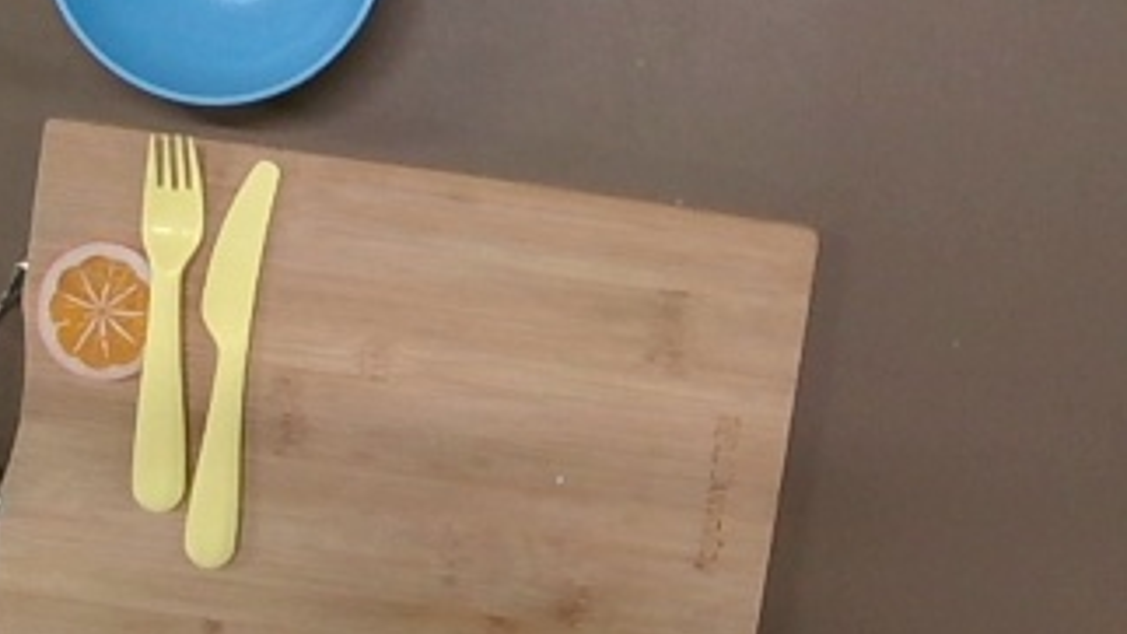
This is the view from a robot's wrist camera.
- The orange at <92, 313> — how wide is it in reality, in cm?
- About 4.5 centimetres
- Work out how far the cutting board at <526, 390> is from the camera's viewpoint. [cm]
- About 57.6 centimetres
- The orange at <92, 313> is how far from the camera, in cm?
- About 57.1 centimetres
